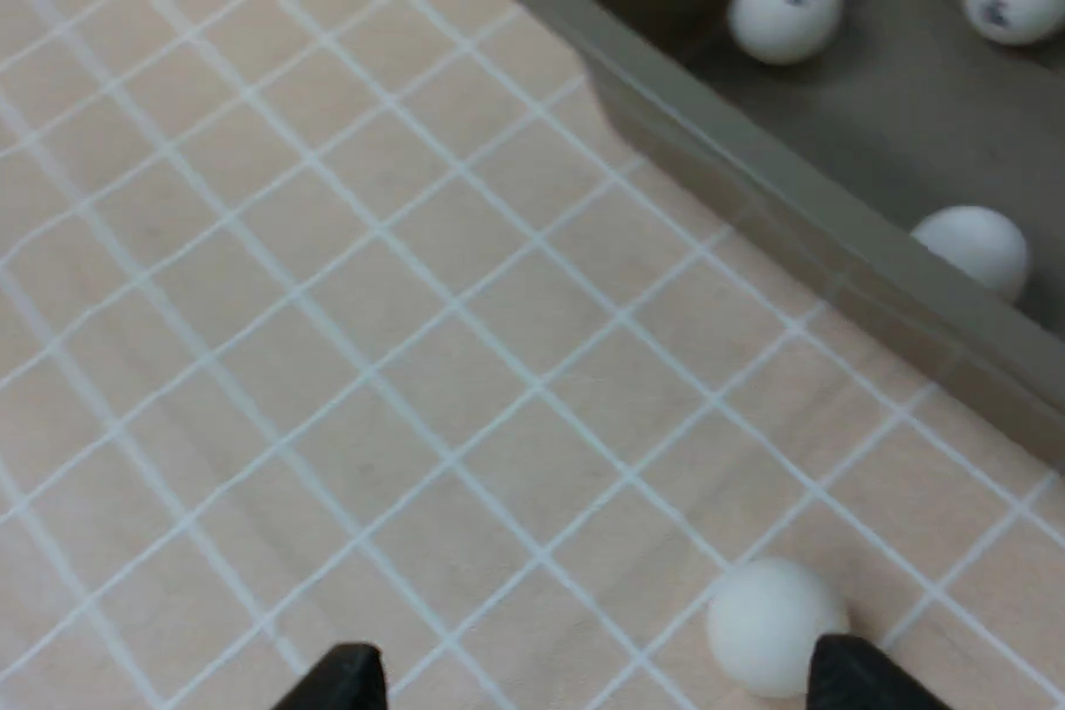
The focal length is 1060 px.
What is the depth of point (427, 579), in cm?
36.8
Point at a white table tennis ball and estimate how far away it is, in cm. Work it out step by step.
Position in the image: (963, 232)
Opposite edges: (936, 212), (1027, 273)
Apparent span = √((1027 − 936)² + (273 − 212)²) = 110 px
Physical span ≈ 3.5 cm
Depth = focal length × physical span ÷ apparent span = 1060 × 3.5 ÷ 110 = 33.7 cm
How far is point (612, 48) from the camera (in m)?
0.324
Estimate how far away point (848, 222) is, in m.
0.290
